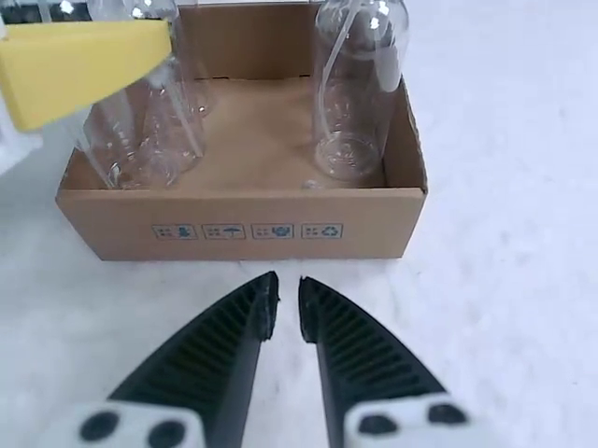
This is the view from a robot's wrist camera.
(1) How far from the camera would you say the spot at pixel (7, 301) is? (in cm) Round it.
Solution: Around 20 cm.
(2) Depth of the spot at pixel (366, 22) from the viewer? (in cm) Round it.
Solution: Around 18 cm.
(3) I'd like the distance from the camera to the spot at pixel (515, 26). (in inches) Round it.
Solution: Around 14 in.
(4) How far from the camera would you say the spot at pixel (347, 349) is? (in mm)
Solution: Around 102 mm.
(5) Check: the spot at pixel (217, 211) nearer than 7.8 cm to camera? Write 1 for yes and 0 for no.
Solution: 0
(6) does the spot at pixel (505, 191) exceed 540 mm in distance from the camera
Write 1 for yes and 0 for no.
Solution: 0
